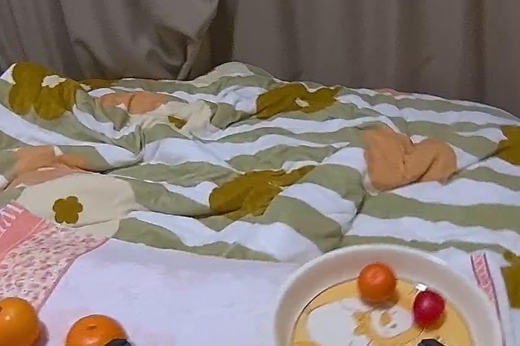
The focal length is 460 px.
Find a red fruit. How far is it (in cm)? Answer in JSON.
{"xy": [428, 303], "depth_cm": 38.6}
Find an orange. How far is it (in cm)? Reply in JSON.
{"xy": [13, 328], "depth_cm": 37.3}
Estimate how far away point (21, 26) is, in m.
1.405
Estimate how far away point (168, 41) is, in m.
1.380
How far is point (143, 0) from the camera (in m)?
1.266
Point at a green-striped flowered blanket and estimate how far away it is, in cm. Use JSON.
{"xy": [235, 160], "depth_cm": 101.8}
